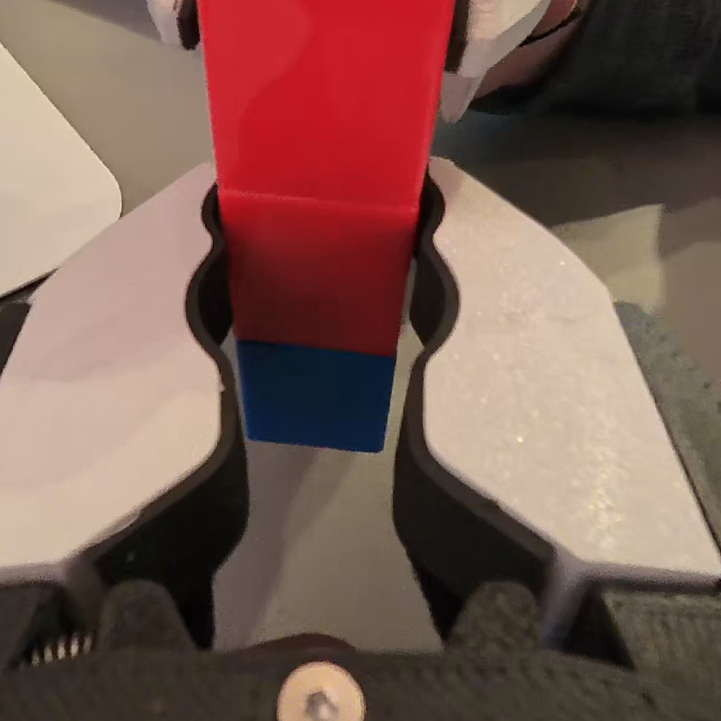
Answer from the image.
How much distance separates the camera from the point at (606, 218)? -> The camera is 11.9 in from the point at (606, 218).
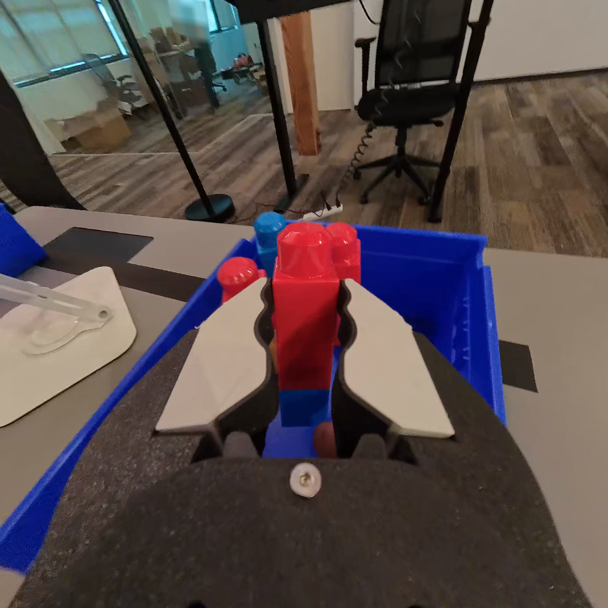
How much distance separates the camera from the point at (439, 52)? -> The camera is 57.1 in from the point at (439, 52).
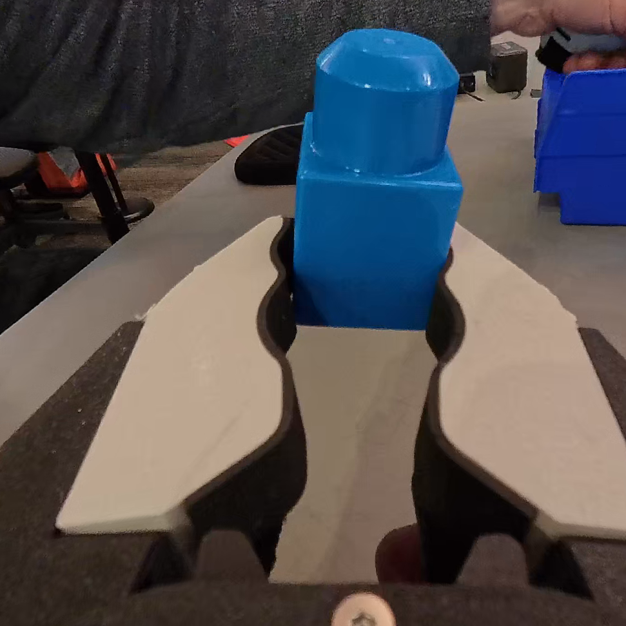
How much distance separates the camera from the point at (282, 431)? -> The camera is 2.9 in from the point at (282, 431).
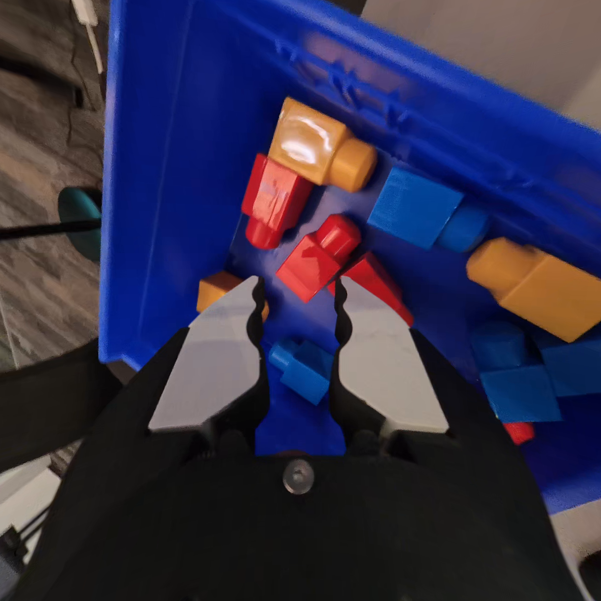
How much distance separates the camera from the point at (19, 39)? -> The camera is 43.9 in from the point at (19, 39).
